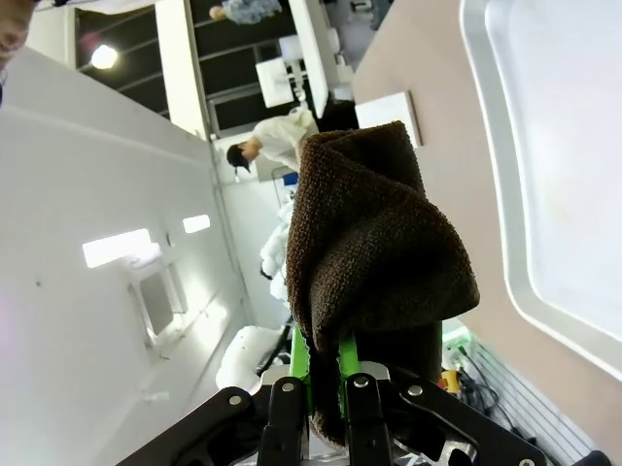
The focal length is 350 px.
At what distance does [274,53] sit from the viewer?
17.543 ft

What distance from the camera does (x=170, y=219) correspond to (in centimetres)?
363.8

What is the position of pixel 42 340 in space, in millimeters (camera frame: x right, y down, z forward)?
(-1430, 534, 1442)

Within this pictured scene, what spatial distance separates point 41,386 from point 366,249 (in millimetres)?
1982

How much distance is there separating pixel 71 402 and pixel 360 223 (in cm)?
212.3

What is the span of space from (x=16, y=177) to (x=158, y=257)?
1799mm

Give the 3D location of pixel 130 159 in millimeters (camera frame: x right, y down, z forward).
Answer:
(-1702, -755, 2988)

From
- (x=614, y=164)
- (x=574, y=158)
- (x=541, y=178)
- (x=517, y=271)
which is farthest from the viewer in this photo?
(x=517, y=271)

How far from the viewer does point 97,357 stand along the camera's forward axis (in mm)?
1876

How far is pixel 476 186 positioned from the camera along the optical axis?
0.446m

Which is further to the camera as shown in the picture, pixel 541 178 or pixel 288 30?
pixel 288 30

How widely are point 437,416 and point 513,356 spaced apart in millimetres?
430

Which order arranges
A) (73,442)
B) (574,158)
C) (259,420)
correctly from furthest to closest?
(73,442) → (574,158) → (259,420)

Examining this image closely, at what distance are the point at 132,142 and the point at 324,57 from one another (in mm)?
2264

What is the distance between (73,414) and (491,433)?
7.093 feet

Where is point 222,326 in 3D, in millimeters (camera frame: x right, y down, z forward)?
(-1156, 1123, 4397)

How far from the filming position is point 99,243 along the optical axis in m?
2.252

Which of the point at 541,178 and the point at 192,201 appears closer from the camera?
the point at 541,178

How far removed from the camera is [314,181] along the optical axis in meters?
0.128

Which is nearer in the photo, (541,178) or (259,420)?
(259,420)

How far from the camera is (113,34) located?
4666 millimetres

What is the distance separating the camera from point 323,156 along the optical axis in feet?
0.422

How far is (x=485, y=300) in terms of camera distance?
486 millimetres
